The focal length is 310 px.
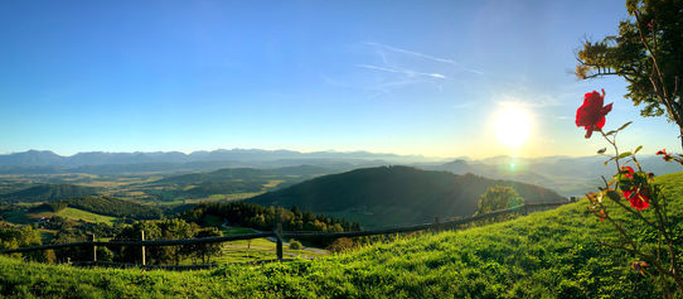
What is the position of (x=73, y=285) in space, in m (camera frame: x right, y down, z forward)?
(-4.47, 2.27, 5.26)

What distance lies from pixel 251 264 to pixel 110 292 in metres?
3.00

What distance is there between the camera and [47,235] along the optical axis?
2846 inches

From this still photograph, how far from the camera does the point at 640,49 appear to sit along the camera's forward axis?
13287mm

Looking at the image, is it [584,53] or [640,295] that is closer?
[640,295]

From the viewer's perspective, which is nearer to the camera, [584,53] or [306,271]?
[306,271]

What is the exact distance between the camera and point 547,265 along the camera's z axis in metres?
5.33

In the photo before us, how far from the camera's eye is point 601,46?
13092 millimetres

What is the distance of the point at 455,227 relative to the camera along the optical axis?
1104cm

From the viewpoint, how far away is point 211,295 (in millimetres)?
4945

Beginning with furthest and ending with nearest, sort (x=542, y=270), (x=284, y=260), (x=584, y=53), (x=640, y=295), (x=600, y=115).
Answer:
1. (x=584, y=53)
2. (x=284, y=260)
3. (x=542, y=270)
4. (x=640, y=295)
5. (x=600, y=115)

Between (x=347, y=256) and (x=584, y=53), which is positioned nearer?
(x=347, y=256)

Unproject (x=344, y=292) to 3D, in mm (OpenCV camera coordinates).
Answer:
(51, 2234, 4850)

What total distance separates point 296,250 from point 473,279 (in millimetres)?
26537

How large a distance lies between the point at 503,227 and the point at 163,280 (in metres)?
8.55

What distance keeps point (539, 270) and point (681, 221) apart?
441 cm

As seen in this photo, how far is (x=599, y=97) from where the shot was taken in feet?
7.24

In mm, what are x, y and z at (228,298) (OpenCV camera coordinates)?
(-1758, 2319, 4861)

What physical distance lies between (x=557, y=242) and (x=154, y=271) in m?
8.62

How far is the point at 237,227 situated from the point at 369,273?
58568 mm

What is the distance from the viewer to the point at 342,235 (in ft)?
30.1

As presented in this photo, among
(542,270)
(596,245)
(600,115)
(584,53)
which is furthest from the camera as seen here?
(584,53)

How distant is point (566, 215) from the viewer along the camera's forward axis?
31.8 feet
